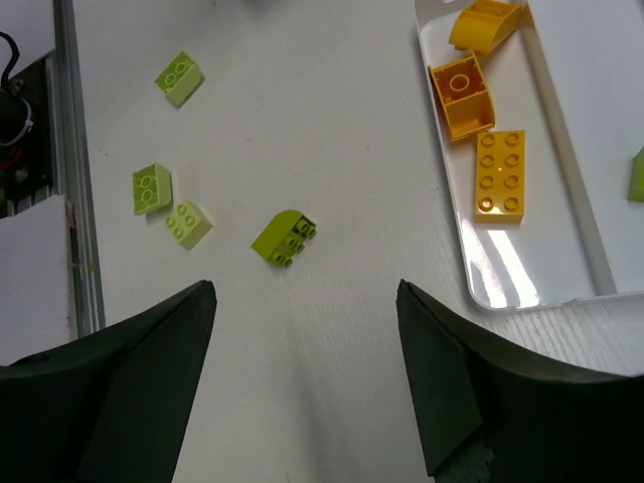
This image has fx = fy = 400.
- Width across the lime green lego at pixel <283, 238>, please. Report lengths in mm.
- 45 millimetres
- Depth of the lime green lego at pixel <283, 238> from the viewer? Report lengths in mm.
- 311 millimetres
